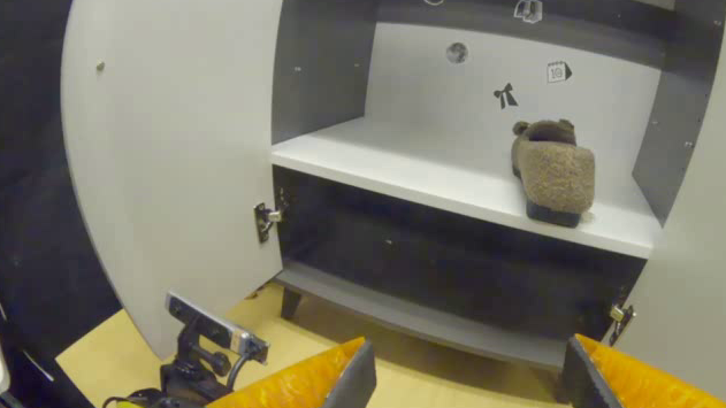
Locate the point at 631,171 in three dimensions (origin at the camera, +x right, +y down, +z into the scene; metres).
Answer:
(0.438, -0.063, 0.492)

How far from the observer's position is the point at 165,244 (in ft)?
1.097

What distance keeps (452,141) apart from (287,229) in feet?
0.992

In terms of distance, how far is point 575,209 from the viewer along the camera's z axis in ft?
0.961

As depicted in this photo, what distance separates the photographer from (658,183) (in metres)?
0.351

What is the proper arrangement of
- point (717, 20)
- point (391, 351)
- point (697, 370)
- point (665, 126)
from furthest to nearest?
point (391, 351) → point (665, 126) → point (717, 20) → point (697, 370)

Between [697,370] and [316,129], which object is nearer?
[697,370]

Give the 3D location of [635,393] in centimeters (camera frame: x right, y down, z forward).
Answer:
(7.7, 6.8, 7.5)

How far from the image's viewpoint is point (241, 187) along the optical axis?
1.395 ft

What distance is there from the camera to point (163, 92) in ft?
0.933

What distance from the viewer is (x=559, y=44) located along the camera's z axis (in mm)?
490

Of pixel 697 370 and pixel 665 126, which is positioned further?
pixel 665 126

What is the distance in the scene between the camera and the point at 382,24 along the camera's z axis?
0.626 meters

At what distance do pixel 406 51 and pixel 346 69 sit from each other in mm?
124

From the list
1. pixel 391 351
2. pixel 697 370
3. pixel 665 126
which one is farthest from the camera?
pixel 391 351

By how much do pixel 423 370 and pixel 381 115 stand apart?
0.516 meters

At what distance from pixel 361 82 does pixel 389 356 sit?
538 millimetres

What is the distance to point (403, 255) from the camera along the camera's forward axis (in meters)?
0.588

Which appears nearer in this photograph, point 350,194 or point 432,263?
point 432,263

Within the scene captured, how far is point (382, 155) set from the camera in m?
0.478

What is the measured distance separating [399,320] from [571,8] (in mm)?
608

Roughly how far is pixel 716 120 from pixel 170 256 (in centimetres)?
52.5

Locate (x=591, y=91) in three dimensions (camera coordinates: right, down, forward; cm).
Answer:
(35.9, -21.4, 48.8)
